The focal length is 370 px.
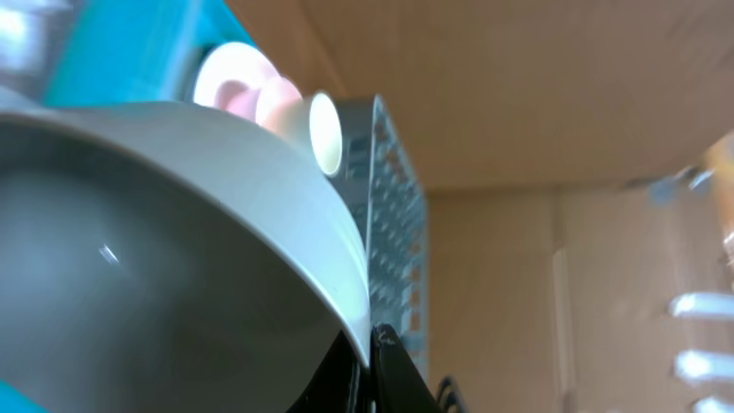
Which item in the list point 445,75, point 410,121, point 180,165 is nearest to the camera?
point 180,165

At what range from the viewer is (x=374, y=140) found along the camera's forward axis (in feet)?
1.66

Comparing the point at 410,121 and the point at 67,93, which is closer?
the point at 67,93

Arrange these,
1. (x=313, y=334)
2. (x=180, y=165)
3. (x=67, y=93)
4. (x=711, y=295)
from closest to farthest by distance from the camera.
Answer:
(x=180, y=165)
(x=313, y=334)
(x=67, y=93)
(x=711, y=295)

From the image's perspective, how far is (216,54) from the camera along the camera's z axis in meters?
0.33

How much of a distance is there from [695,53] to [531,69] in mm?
246

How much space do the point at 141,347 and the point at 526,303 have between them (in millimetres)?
1129

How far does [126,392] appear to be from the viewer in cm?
12.9

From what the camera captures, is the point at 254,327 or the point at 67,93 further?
the point at 67,93

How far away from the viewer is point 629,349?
1.01 meters

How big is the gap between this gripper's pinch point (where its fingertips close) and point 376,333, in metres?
0.01

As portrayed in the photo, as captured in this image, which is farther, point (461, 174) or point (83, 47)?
point (461, 174)

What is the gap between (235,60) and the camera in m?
0.36

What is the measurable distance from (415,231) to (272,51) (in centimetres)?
48.0

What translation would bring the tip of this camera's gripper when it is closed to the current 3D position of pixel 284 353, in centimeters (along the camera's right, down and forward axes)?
(-3.1, 2.2, 4.7)

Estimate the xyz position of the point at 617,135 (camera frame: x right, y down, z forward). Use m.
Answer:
(0.564, -0.163, 0.835)

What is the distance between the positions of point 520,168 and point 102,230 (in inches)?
40.45

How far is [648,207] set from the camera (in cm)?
109.1

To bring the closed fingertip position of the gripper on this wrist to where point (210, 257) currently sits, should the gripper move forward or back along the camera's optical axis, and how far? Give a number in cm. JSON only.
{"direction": "forward", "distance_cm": 4.5}

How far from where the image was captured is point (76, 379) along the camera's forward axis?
0.12 metres

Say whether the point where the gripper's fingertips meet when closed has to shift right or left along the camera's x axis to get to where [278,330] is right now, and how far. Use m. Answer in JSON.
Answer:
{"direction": "left", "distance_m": 0.034}

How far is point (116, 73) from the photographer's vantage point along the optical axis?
24.5 cm

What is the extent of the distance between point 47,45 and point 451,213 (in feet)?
3.59

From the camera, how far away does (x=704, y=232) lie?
3.465 feet

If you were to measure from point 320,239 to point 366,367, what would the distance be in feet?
0.09

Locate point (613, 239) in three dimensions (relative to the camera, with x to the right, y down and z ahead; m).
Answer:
(0.721, 0.093, 1.089)

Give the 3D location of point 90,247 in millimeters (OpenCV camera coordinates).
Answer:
(-95, 13, 126)
